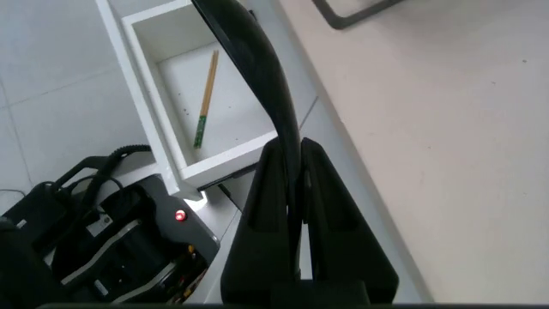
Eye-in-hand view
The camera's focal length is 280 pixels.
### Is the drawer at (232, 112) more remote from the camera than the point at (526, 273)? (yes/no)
Yes

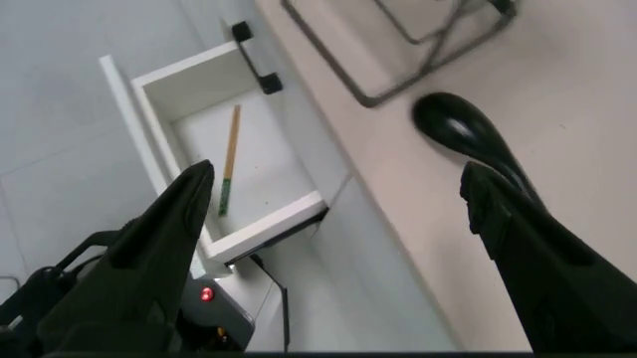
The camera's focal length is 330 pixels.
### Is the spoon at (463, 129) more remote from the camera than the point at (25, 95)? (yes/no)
No

